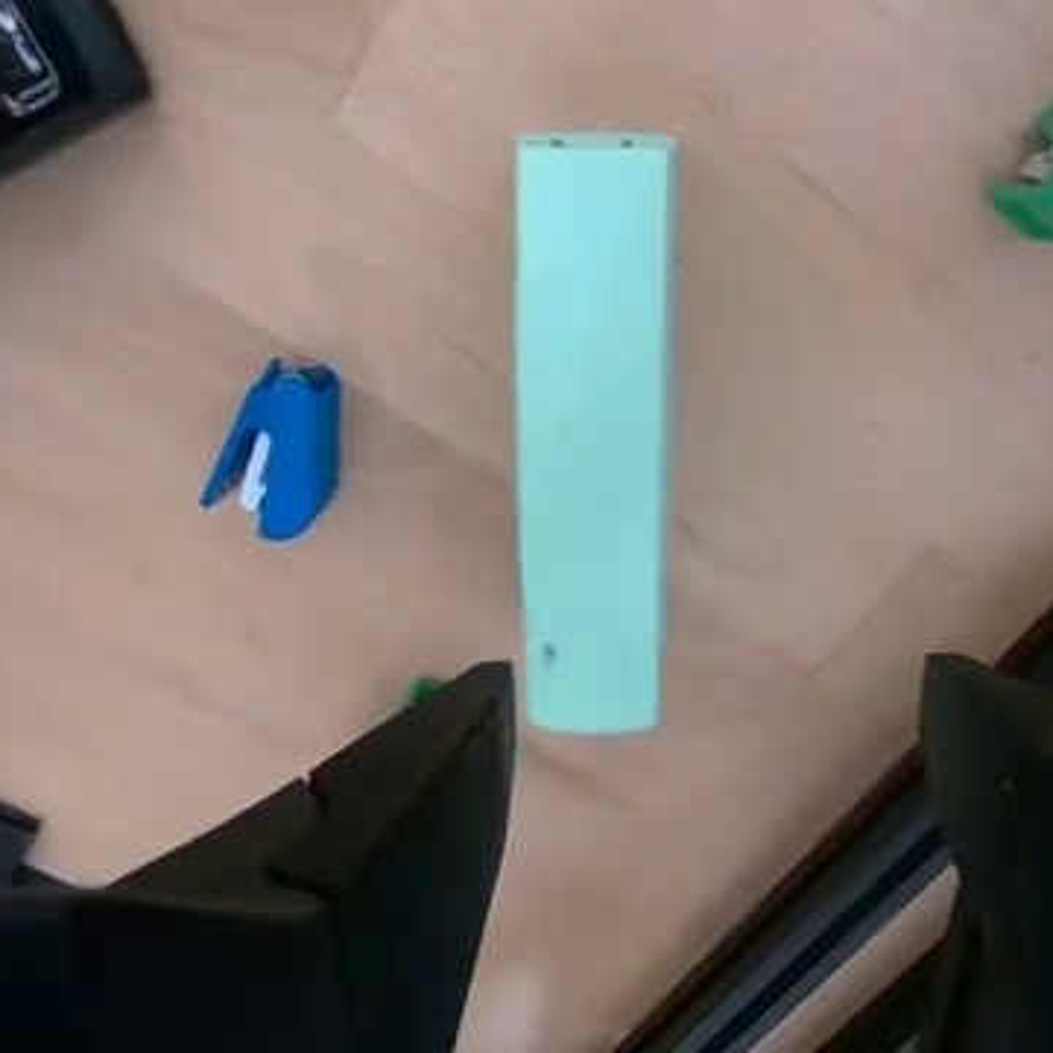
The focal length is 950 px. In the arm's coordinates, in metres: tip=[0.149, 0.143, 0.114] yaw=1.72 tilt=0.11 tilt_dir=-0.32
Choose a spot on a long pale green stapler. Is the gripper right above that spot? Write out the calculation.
Long pale green stapler: pixel (598, 179)
Going straight down, the gripper lands at: (696, 385)
Gap right in the image ≈ -0.019 m
Gap up in the image ≈ 0.047 m
Image right, in the arm's axes = (cos(yaw), sin(yaw)) = (cos(1.72), sin(1.72)) = (-0.149, 0.989)
Image up, in the arm's axes = (-sin(yaw), cos(yaw)) = (-0.989, -0.149)
Move = gap right × image right + gap up × image up = -0.019 × (-0.149, 0.989) + 0.047 × (-0.989, -0.149) = (-0.044, -0.026) m
Target = tip + move = (0.149, 0.143) + (-0.044, -0.026) = (0.105, 0.117) m
Distance to move = √((-0.044)² + (-0.026)²) = 0.051 m
Lined up (within 0.02 m)? 0.051 ≥ 0.02, so no
